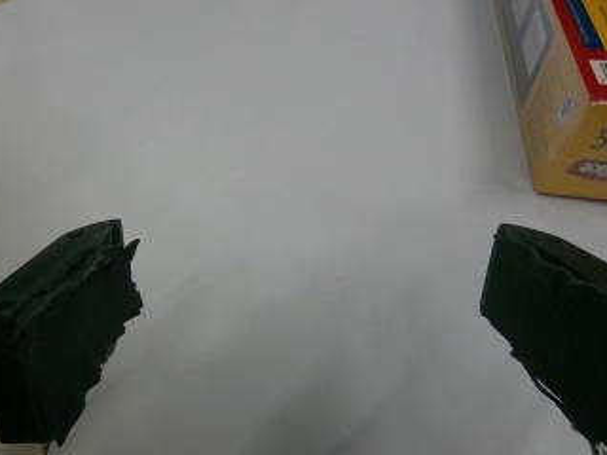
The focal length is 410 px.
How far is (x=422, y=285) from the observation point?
173 millimetres

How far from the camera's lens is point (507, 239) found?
0.090 metres

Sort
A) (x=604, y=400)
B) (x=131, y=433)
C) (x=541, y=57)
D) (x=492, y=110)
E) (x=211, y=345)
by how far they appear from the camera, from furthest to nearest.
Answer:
(x=492, y=110), (x=541, y=57), (x=211, y=345), (x=131, y=433), (x=604, y=400)

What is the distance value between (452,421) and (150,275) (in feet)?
0.415

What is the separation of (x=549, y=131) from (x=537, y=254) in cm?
14.6

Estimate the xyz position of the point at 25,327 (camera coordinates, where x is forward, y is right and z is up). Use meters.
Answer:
(0.057, -0.041, -0.015)

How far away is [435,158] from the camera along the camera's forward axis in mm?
221

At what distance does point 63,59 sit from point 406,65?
23.9 centimetres

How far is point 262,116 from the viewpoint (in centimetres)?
24.1

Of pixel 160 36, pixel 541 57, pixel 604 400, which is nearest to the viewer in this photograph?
pixel 604 400

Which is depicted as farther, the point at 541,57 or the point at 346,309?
the point at 541,57

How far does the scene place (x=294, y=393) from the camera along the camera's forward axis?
144 millimetres

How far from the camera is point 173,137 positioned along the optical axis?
0.747 ft

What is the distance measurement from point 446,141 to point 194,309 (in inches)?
6.27

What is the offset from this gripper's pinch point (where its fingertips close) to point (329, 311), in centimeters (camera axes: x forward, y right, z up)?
(5.0, 1.0, -2.6)

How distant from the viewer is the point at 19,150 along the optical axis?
219mm

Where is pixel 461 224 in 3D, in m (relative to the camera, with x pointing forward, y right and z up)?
(0.193, 0.071, 0.001)

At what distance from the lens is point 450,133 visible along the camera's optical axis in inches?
9.17

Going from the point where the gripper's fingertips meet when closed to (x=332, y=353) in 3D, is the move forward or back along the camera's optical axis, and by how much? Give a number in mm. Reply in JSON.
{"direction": "forward", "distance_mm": 40}

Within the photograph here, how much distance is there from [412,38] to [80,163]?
0.236 metres

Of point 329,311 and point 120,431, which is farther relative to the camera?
point 329,311

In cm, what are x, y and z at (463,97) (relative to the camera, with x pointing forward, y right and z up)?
(25.4, 9.5, 7.8)

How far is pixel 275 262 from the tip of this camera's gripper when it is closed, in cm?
6.6

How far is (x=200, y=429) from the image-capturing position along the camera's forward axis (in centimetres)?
13.5

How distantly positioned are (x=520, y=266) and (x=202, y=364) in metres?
0.111

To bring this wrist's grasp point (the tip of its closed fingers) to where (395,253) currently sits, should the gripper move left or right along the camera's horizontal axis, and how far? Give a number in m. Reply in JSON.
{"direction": "right", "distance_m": 0.040}

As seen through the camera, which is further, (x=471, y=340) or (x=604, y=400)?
(x=471, y=340)
